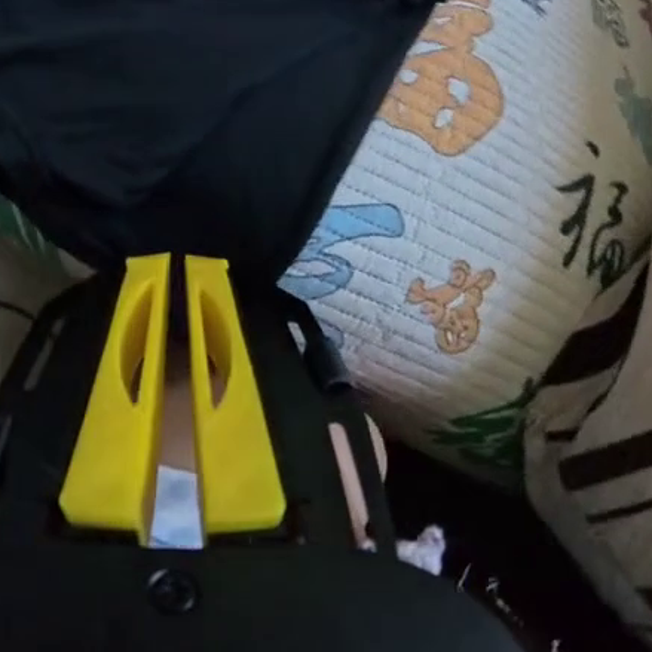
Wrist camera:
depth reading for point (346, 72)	19.4 cm
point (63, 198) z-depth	17.2 cm
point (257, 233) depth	19.5 cm
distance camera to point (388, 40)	19.8 cm
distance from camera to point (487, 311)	24.0 cm
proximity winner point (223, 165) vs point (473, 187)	point (223, 165)
